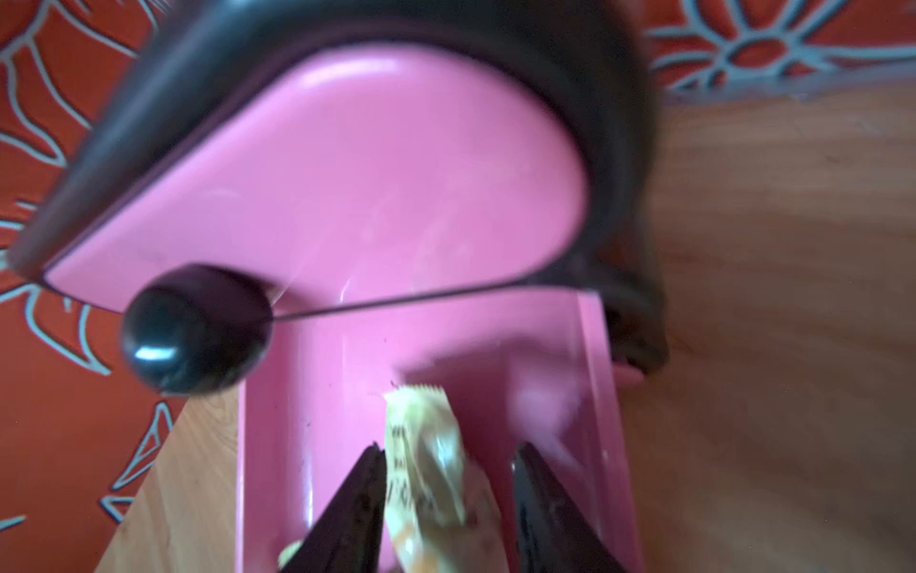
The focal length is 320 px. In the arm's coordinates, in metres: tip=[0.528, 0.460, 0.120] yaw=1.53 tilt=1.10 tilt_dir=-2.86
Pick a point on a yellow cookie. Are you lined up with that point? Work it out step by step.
Yellow cookie: pixel (425, 461)
Where the gripper would land, going straight down: (475, 465)
Gap right in the image ≈ -0.013 m
Gap up in the image ≈ 0.001 m
Image right, in the arm's axes = (cos(yaw), sin(yaw)) = (cos(1.53), sin(1.53)) = (0.041, 0.999)
Image up, in the arm's axes = (-sin(yaw), cos(yaw)) = (-0.999, 0.041)
Move = gap right * image right + gap up * image up = -0.013 * (0.041, 0.999) + 0.001 * (-0.999, 0.041) = (-0.002, -0.013) m
Goal = tip + move = (0.528, 0.460) + (-0.002, -0.013) = (0.526, 0.447) m
Distance to move = sqrt((-0.002)^2 + (-0.013)^2) = 0.013 m
Lined up (within 0.02 m)? 0.013 < 0.02, so yes
